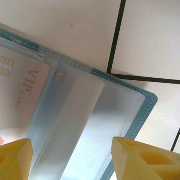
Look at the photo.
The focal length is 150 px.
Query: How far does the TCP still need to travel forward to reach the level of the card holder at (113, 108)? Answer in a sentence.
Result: Only counting the approach direction, the card holder at (113, 108) is forward of the fingertip plane by 0.036 m.
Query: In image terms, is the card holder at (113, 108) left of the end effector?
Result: No
